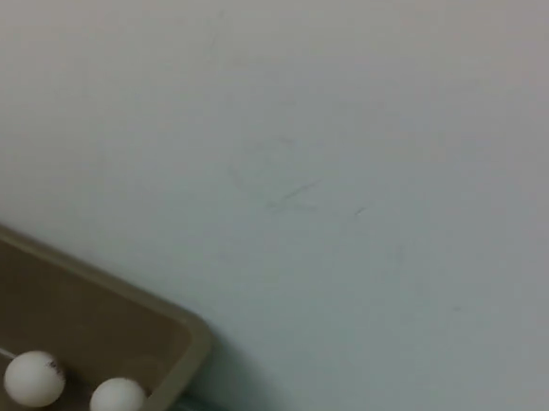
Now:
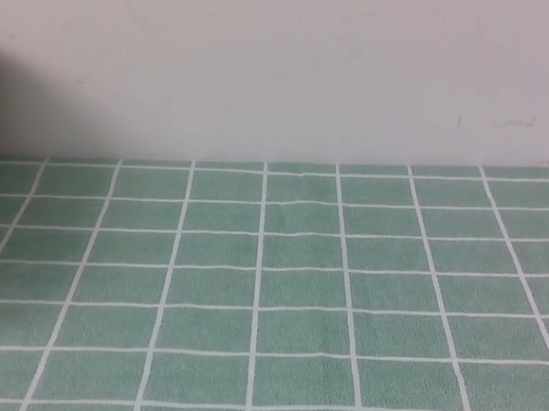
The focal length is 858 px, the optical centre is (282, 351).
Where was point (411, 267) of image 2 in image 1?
out of view
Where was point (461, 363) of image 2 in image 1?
out of view
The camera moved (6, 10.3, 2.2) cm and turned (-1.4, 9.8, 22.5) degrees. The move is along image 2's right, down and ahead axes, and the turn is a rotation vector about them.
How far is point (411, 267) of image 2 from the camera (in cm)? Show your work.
In image 1: out of view, so can't triangulate
Depth by eye ≈ 47.1 cm
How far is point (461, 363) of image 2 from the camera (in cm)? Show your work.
In image 1: out of view, so can't triangulate
Depth by eye ≈ 40.2 cm
